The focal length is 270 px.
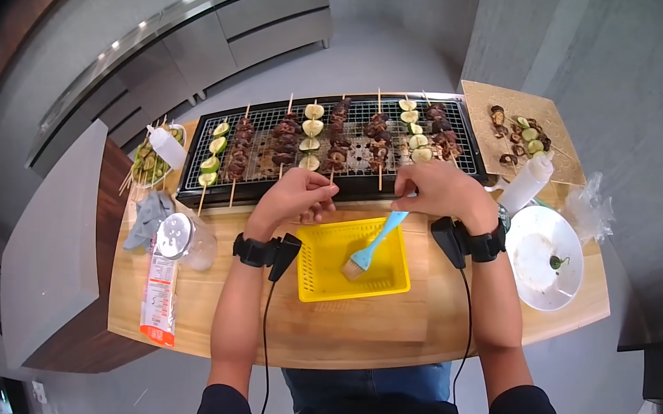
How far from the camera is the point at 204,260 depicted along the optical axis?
492mm

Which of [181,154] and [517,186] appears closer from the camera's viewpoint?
[517,186]

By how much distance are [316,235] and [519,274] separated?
381 millimetres

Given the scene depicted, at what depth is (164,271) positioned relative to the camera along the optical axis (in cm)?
47.1

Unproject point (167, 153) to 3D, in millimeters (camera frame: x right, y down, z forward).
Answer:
(-356, -121, 493)

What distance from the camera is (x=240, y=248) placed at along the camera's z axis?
0.335 meters

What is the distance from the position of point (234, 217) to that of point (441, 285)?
0.415 m

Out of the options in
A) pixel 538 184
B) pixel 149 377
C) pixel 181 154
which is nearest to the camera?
pixel 538 184

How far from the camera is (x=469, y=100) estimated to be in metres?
0.536

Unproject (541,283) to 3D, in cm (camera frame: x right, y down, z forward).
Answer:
(39.4, 13.9, 37.5)

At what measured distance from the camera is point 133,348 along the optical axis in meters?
0.902

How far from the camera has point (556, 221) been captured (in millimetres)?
395

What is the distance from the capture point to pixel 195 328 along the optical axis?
1.377ft

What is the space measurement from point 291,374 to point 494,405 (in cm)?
46.6

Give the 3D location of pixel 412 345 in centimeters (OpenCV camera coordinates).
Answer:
(12.8, 22.2, 37.3)

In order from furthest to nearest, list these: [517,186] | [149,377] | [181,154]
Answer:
[149,377] → [181,154] → [517,186]

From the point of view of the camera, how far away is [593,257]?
358mm

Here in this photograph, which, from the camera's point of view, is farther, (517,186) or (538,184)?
(517,186)

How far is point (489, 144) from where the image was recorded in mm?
486

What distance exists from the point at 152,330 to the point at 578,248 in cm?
89.2

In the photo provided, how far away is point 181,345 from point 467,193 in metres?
0.556

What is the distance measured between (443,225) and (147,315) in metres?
0.587
